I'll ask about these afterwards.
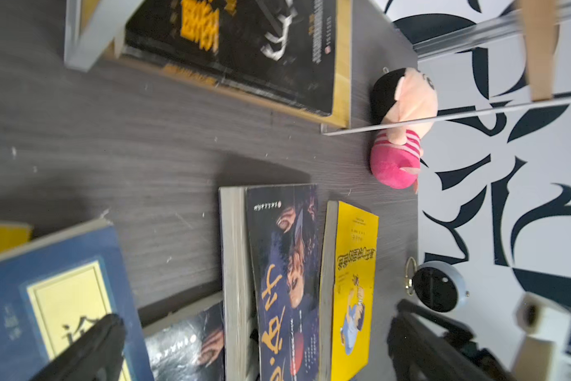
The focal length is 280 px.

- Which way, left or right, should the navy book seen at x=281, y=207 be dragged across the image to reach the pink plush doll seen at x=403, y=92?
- right
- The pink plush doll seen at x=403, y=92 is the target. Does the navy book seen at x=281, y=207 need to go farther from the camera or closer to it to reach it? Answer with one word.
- farther
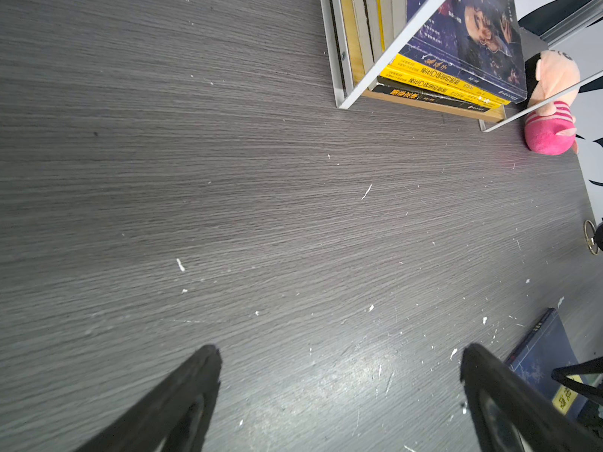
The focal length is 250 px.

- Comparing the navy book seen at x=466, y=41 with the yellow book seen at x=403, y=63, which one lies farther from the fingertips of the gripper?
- the navy book
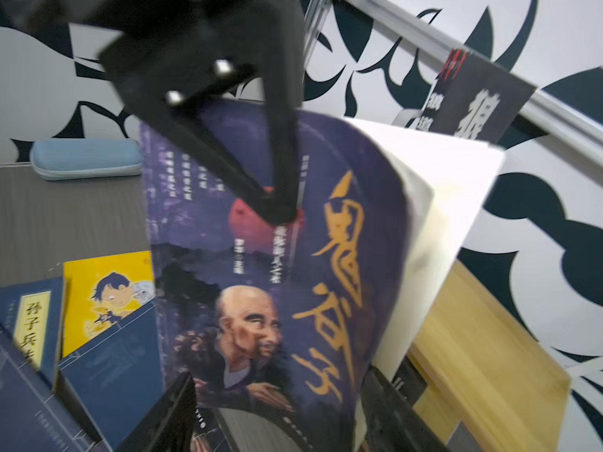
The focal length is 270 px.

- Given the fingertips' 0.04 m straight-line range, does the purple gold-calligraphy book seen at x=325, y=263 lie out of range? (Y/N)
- Y
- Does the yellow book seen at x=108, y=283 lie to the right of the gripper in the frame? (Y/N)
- N
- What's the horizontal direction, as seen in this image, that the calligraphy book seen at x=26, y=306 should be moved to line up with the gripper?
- right
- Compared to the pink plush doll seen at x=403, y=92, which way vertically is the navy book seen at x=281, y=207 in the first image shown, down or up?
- down
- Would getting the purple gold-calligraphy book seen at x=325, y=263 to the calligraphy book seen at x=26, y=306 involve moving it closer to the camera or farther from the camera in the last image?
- farther
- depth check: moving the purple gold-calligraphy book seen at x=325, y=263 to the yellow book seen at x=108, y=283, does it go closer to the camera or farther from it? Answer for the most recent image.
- farther
